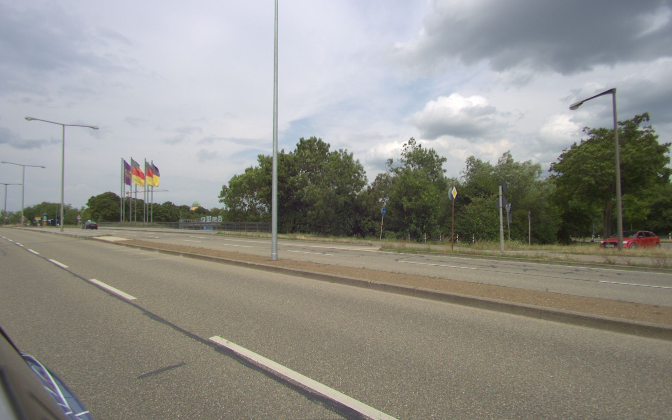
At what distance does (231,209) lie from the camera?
41.6 metres

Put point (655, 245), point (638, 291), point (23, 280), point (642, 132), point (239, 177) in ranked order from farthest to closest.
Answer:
point (239, 177) → point (642, 132) → point (655, 245) → point (23, 280) → point (638, 291)

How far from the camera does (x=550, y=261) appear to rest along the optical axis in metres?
12.6

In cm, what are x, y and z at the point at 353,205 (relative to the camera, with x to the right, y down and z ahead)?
(212, -30, 3310)

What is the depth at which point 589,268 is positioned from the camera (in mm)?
10953

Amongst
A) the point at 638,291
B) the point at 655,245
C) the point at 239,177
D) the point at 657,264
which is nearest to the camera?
the point at 638,291

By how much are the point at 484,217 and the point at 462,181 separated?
7.21 metres

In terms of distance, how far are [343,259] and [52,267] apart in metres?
8.86

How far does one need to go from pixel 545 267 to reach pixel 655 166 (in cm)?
2077

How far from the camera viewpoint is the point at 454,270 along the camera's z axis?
974 centimetres

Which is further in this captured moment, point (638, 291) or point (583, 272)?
point (583, 272)

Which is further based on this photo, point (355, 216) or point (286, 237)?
point (355, 216)

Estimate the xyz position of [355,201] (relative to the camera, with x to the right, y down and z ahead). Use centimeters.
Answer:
(232, -69, 3317)

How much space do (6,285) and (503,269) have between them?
12.6 meters

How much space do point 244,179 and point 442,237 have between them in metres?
22.5

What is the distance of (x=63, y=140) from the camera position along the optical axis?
110 ft

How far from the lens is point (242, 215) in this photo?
41.2 metres

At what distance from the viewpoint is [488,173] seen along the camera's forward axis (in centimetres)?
3529

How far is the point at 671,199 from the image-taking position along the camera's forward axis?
68084 mm

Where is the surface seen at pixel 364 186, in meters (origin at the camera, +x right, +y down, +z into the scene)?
(3.04, -1.98, 31.52)

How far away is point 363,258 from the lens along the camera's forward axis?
1323 cm

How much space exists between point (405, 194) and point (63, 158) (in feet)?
107

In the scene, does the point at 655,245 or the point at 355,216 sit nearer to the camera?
the point at 655,245
